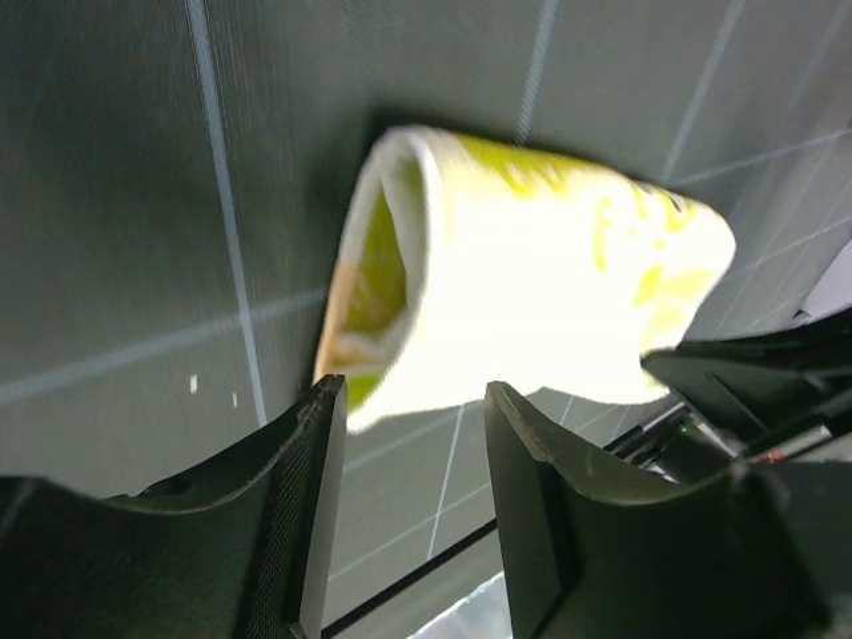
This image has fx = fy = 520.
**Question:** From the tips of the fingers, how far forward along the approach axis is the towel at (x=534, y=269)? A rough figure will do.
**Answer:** 53 millimetres in the pointing direction.

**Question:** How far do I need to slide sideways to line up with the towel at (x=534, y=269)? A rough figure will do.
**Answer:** 42 millimetres right, roughly.

